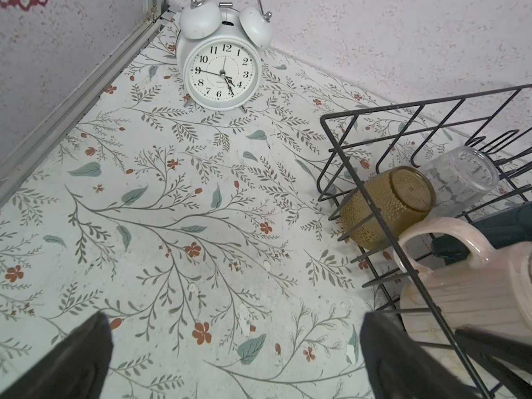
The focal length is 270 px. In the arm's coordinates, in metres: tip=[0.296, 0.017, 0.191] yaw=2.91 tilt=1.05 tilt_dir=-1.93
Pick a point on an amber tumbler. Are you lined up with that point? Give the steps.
Amber tumbler: at (401, 192)
Where the gripper would land if lowered vertically: (200, 346)
Gap right in the image: about 0.172 m
Gap up in the image: about 0.116 m
Image right, in the arm's axes = (cos(yaw), sin(yaw)) = (cos(2.91), sin(2.91)) = (-0.973, 0.230)
Image up, in the arm's axes = (-sin(yaw), cos(yaw)) = (-0.230, -0.973)
Move = gap right * image right + gap up * image up = 0.172 * (-0.973, 0.230) + 0.116 * (-0.230, -0.973) = (-0.194, -0.073) m
Target = tip + move = (0.296, 0.017) + (-0.194, -0.073) = (0.102, -0.056) m
Length of the move = sqrt((-0.194)^2 + (-0.073)^2) = 0.207 m
Lined up (within 0.02 m)? 0.207 >= 0.02, so no
